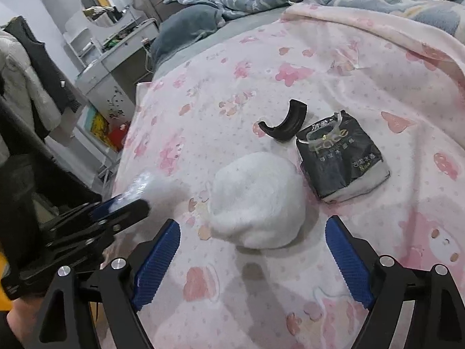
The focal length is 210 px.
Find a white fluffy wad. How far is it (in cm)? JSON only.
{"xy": [258, 199], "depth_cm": 12.3}
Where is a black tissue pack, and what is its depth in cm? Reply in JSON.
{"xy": [342, 159], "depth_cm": 14.0}
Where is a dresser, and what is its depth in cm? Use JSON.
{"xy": [114, 65], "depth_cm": 120.4}
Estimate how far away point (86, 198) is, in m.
0.538
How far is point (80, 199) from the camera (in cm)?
53.0
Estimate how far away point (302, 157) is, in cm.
16.6
